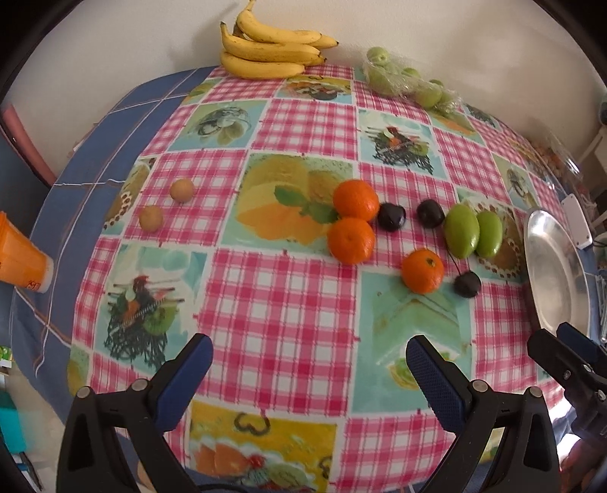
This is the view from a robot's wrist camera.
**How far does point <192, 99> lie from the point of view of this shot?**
I'd say 29.1 cm.

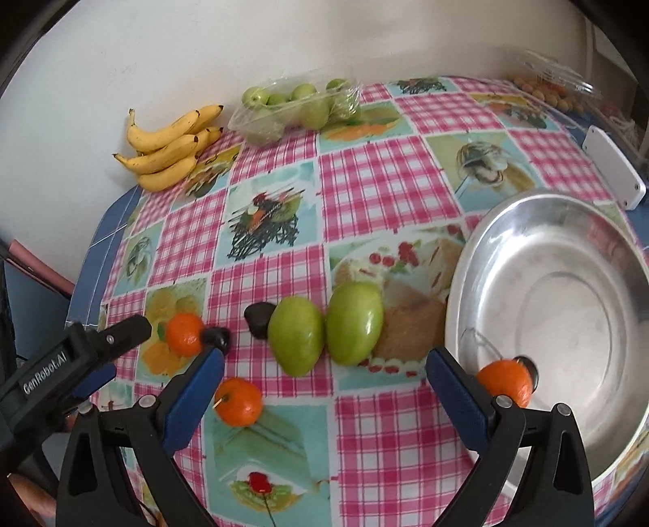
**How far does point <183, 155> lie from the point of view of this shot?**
I'd say 34.1 cm.

